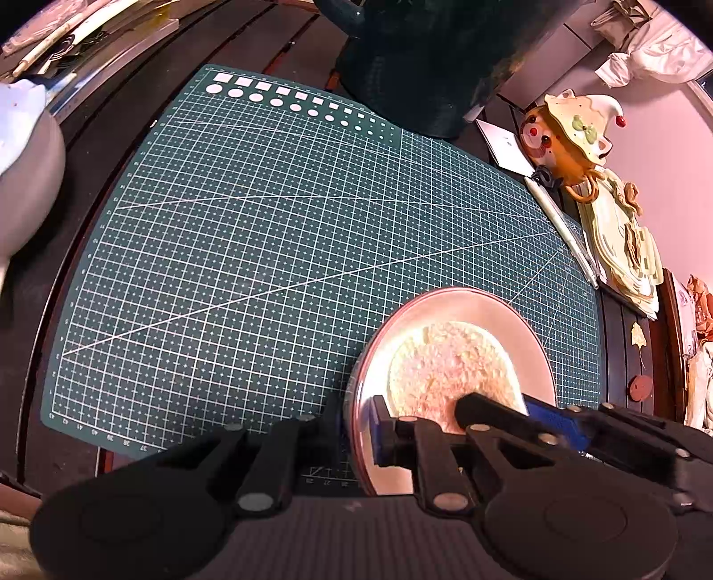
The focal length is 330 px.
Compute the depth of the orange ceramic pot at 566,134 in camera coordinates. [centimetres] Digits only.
26.2
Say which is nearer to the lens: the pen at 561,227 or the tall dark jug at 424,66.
tall dark jug
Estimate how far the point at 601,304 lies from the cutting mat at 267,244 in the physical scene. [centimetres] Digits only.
36.8
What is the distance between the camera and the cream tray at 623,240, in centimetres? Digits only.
33.3
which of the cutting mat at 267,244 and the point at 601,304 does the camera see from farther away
point at 601,304
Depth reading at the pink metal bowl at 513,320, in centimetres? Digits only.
15.6
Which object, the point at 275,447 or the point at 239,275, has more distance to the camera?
point at 239,275
